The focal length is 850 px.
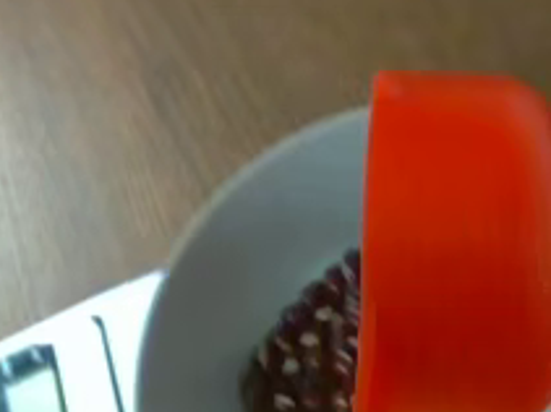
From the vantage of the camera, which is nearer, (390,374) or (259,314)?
(390,374)

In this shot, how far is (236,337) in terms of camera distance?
203 millimetres

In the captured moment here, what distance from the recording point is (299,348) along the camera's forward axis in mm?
207

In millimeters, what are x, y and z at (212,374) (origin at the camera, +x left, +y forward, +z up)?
(14, 197, -39)

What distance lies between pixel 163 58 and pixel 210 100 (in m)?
0.030

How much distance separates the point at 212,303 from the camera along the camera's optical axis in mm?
198

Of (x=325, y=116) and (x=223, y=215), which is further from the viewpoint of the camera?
(x=325, y=116)

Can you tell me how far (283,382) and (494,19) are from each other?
6.57 inches

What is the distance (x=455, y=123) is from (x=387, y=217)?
0.015m

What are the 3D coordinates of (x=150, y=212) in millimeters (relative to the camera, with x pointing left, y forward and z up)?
(43, 303, -2)

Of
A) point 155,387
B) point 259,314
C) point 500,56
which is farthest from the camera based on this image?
point 500,56

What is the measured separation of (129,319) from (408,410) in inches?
6.72

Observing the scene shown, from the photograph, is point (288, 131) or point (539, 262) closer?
point (539, 262)

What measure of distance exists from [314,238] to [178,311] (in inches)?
1.57

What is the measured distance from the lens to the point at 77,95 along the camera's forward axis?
335mm

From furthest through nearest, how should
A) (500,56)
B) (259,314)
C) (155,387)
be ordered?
(500,56), (259,314), (155,387)

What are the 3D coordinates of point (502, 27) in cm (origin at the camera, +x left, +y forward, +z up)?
(-8.2, 30.0, 6.5)

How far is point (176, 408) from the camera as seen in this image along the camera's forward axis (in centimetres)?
18.8

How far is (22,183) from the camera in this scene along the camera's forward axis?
323mm

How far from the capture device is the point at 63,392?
260 millimetres

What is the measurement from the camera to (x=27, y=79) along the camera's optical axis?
345mm

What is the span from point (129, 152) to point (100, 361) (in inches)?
3.44

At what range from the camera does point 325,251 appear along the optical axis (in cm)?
21.5
